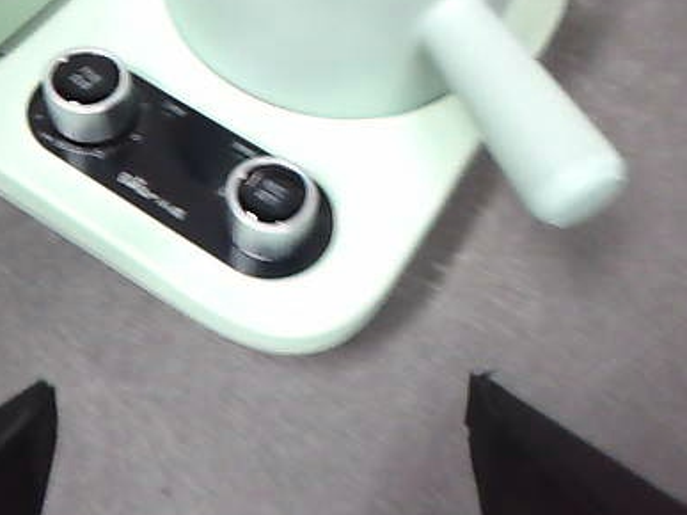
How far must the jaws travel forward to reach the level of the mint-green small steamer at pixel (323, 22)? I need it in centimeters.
18.7 cm
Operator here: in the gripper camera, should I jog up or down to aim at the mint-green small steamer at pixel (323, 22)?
Up
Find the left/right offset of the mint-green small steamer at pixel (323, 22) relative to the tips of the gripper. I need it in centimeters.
2.2 cm to the right
